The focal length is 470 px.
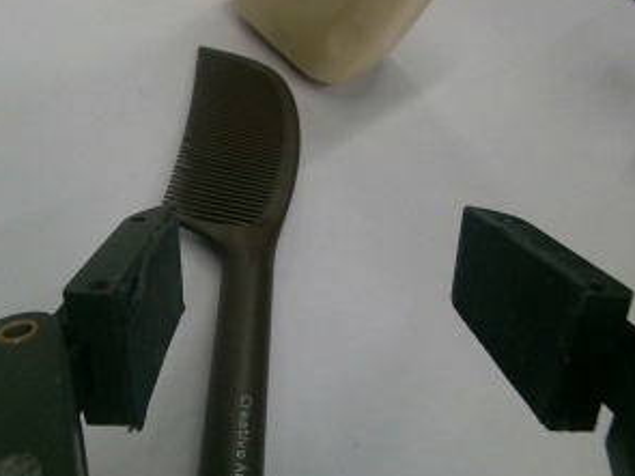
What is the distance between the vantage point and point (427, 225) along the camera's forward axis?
0.233m

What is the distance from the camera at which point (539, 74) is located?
0.358 m

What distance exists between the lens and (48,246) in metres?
0.150

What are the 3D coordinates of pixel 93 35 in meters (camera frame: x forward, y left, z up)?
(0.200, 0.101, 0.092)

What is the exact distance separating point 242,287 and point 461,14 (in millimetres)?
298

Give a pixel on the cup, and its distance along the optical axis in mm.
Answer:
[332, 18], 209 mm

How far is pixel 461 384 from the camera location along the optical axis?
7.79 inches

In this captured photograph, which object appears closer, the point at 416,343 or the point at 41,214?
the point at 41,214

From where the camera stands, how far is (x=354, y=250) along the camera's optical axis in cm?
20.7

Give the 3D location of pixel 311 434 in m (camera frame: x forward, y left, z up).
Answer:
(0.161, 0.003, -0.067)

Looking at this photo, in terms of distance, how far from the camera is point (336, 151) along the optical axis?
231mm

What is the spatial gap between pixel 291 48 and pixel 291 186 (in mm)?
79

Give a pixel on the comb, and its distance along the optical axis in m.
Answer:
[242, 233], 0.173 m

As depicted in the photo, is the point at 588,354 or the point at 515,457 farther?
the point at 515,457

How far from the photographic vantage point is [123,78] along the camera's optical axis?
0.196 meters

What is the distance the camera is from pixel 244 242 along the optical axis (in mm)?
172

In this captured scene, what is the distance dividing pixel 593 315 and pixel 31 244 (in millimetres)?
156

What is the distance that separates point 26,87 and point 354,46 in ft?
0.468

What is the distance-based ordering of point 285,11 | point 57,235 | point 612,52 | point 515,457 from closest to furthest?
point 57,235 < point 515,457 < point 285,11 < point 612,52
